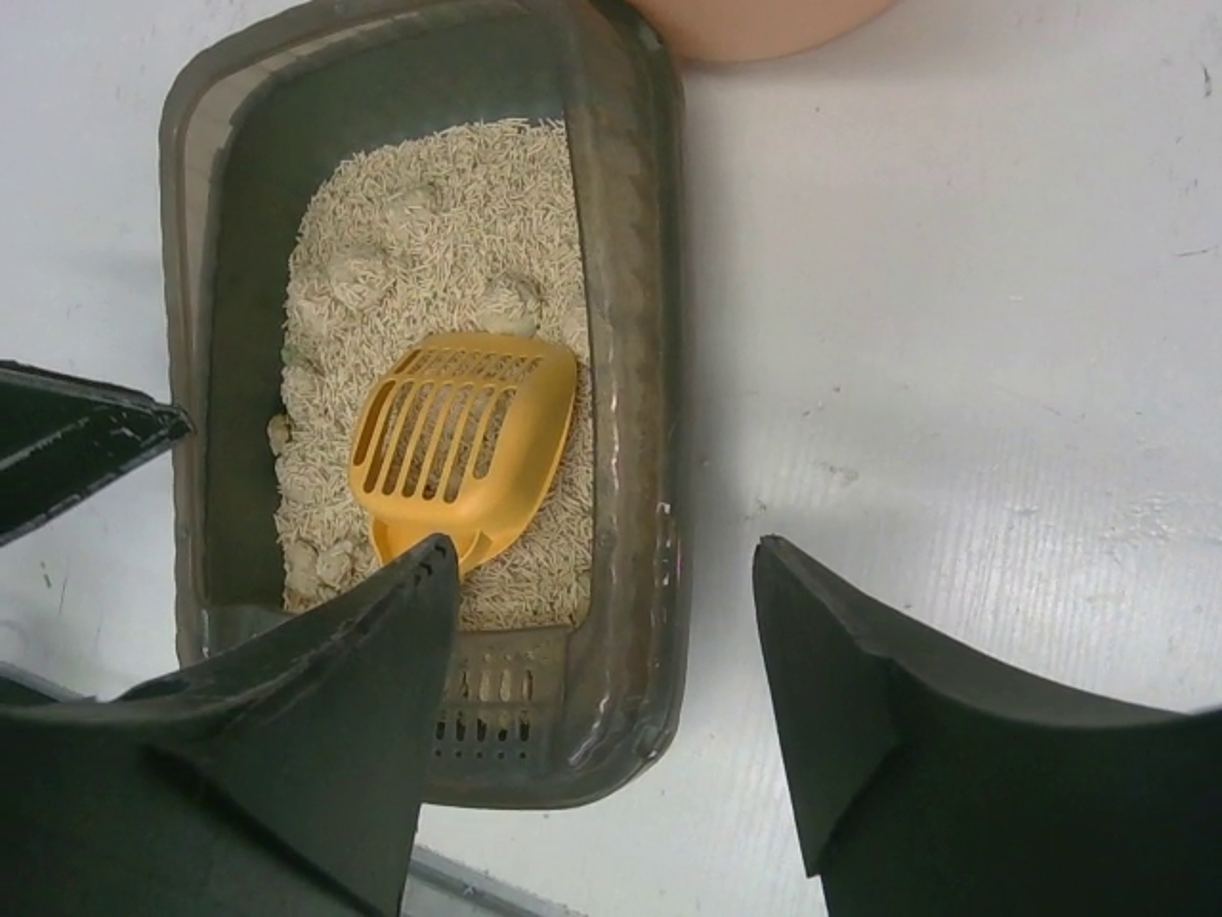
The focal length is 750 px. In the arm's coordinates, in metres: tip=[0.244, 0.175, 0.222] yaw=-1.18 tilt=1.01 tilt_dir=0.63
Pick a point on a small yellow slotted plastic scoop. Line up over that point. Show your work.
Small yellow slotted plastic scoop: at (464, 425)
Where the gripper would land: (768, 540)
Error right in the image ~ -0.118 m
Error up in the image ~ 0.050 m
Image right, in the arm's axes = (cos(yaw), sin(yaw)) = (cos(-1.18), sin(-1.18)) = (0.381, -0.925)
Image up, in the arm's axes = (-sin(yaw), cos(yaw)) = (0.925, 0.381)
Move = error right * image right + error up * image up = -0.118 * (0.381, -0.925) + 0.050 * (0.925, 0.381) = (0.001, 0.128) m
Goal = tip + move = (0.244, 0.175) + (0.001, 0.128) = (0.245, 0.303) m
Distance to move = sqrt(0.001**2 + 0.128**2) = 0.128 m
Lined up before moving (within 0.02 m)? 0.128 >= 0.02, so no
